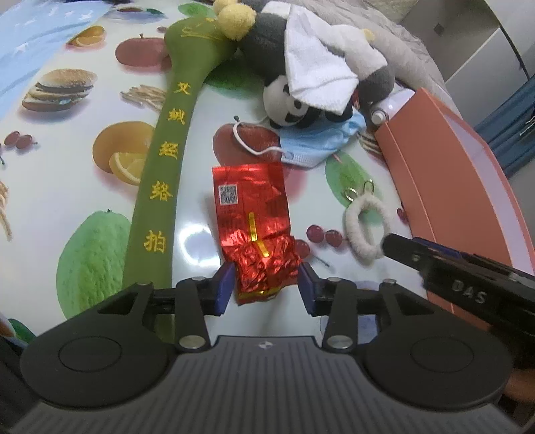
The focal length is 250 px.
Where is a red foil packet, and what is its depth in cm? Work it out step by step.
Location: (256, 227)
Edges: (243, 164), (268, 300)
Span in the image = sqrt((268 - 243)^2 + (300 - 164)^2) = 138 px
Actual span ≈ 10.1 cm
Depth = focal length * actual span / span in the image = 250 * 10.1 / 138 = 18.3 cm
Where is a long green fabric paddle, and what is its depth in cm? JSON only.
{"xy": [167, 167], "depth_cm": 17.2}
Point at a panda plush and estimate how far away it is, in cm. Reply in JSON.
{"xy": [291, 103], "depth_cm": 23.8}
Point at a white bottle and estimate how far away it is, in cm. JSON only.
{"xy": [390, 107], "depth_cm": 35.5}
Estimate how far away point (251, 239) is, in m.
0.172
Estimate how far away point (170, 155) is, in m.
0.176
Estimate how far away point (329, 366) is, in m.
0.050
